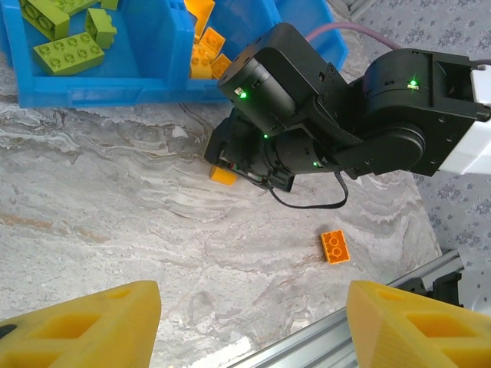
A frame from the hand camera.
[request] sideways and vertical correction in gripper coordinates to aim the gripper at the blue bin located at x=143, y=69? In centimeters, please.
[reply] Aligning the claw with the blue bin located at x=143, y=69 in the gripper's frame takes 13.8 cm left and 4.0 cm up.
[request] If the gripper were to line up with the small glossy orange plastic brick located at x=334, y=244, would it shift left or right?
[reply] The small glossy orange plastic brick located at x=334, y=244? right.
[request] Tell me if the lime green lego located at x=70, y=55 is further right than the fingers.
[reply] no
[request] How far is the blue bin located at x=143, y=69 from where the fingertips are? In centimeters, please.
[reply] roughly 36.1 cm
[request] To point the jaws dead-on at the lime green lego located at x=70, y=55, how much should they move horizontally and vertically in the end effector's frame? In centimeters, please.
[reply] Aligning the claw with the lime green lego located at x=70, y=55 in the gripper frame takes 20.0 cm left and 5.9 cm up.
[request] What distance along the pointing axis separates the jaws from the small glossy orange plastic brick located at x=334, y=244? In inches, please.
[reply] It's 12.2 in.
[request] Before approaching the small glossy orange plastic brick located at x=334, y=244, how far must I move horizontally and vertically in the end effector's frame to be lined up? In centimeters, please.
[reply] The sideways and vertical offset from the gripper's axis to the small glossy orange plastic brick located at x=334, y=244 is 12.7 cm right and 21.2 cm down.
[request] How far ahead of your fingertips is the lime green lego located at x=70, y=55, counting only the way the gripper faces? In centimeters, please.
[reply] 28.5 cm forward.
